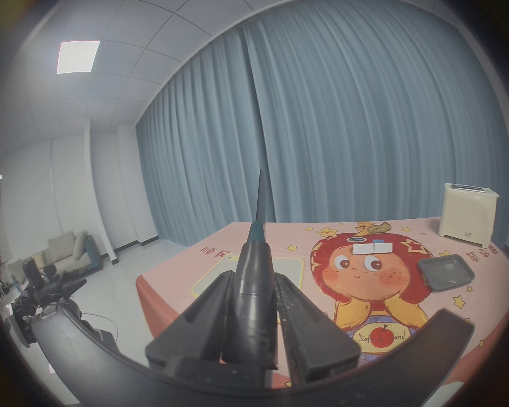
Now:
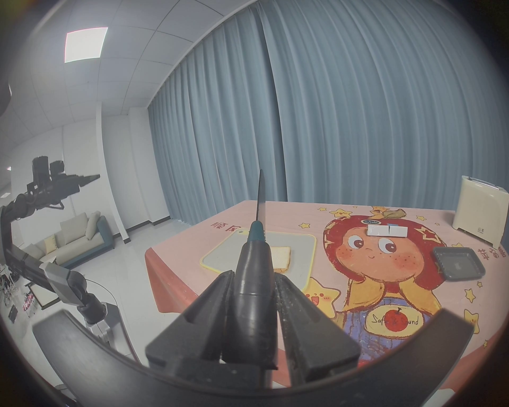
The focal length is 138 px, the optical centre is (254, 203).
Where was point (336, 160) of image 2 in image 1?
[320, 176]
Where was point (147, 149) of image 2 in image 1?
[135, 167]
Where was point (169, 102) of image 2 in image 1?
[157, 121]
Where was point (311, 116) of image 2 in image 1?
[295, 135]
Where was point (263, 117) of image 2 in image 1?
[249, 137]
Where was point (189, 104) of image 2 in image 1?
[177, 123]
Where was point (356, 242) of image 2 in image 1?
[342, 263]
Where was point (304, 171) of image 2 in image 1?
[290, 189]
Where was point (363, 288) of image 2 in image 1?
[350, 309]
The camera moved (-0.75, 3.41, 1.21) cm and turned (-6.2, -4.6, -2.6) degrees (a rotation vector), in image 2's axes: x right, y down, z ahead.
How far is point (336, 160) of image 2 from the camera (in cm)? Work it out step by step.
In image 1: (320, 176)
Lens distortion: too large to triangulate
Estimated depth ≈ 89.3 cm
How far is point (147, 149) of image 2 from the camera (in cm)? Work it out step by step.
In image 1: (135, 167)
Lens distortion: too large to triangulate
Estimated depth ≈ 258.8 cm
